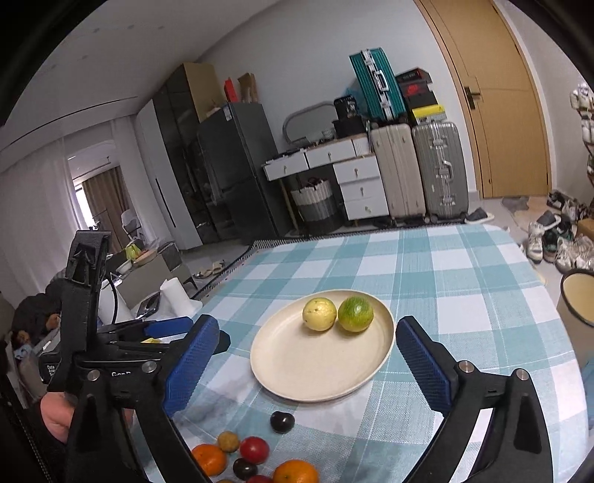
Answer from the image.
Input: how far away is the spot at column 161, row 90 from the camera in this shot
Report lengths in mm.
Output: 1843 mm
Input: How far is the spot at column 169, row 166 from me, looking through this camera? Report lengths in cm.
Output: 238.4 cm
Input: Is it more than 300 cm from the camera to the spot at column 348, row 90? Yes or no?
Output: No
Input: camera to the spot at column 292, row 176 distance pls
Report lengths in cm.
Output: 216.2 cm
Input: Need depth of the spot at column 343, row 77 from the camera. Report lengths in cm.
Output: 158.3 cm
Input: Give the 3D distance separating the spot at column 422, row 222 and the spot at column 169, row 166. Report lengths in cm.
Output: 292.9 cm
